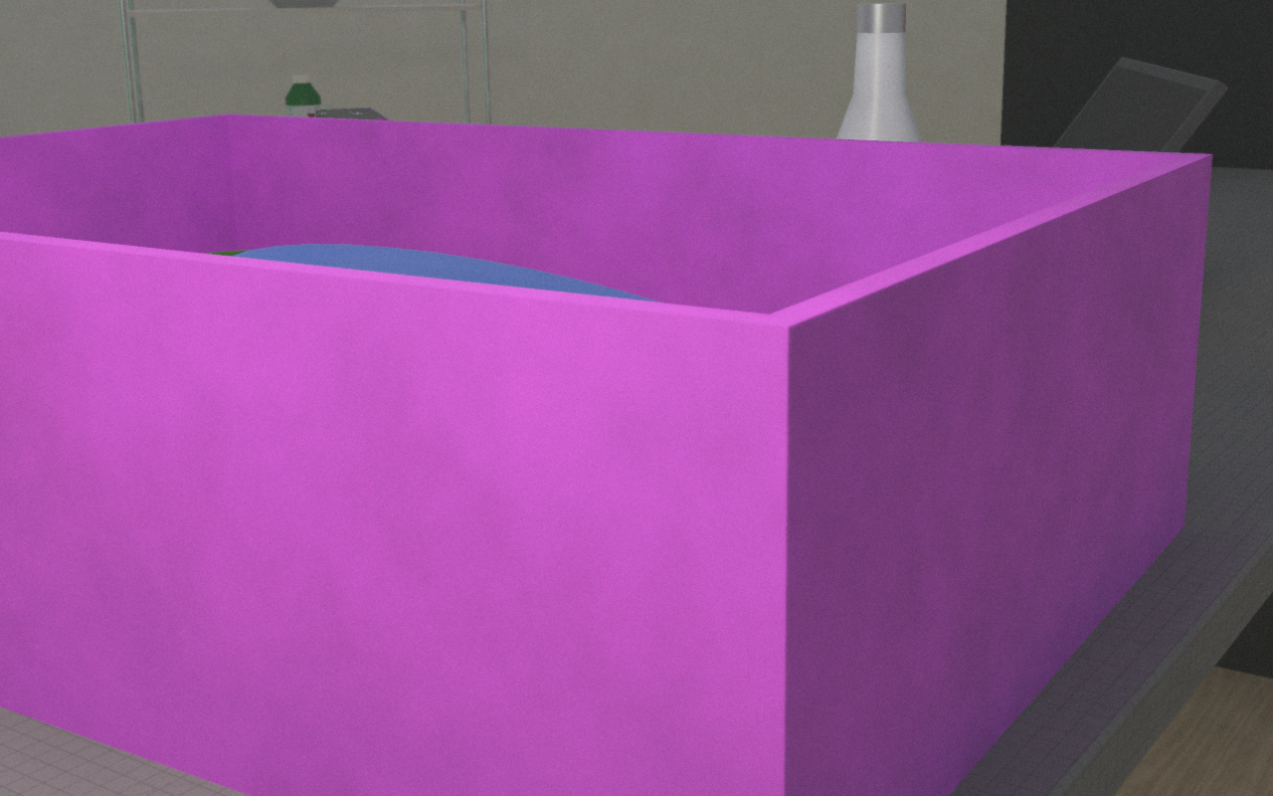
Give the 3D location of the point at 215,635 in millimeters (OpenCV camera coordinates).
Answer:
(-130, 73, 488)

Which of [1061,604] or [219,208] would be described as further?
[219,208]

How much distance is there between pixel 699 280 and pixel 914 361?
406 millimetres

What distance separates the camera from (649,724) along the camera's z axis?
15.84 inches

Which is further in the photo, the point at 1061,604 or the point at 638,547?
the point at 1061,604

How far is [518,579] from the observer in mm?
415

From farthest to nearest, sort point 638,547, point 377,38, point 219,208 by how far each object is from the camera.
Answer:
1. point 377,38
2. point 219,208
3. point 638,547

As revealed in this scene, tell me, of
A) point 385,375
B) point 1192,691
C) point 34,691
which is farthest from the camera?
point 1192,691

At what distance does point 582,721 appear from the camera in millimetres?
415

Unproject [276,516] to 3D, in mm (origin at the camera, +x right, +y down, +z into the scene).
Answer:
(-105, 35, 461)

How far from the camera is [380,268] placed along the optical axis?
67.7cm

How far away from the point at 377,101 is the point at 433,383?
3.627 meters

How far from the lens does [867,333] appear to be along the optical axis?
1.289 feet

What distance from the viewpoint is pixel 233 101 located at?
416.7 cm

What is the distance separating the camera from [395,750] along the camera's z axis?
1.495 feet

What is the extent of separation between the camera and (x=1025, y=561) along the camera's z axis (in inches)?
20.74

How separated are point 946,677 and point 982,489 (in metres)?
0.058

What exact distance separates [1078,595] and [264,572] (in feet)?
0.985

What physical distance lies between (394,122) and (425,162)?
31 millimetres

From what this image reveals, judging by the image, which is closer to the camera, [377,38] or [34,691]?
[34,691]

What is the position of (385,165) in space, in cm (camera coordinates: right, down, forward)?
(-14.7, -13.6, 92.0)

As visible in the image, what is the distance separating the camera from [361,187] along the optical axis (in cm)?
93.4
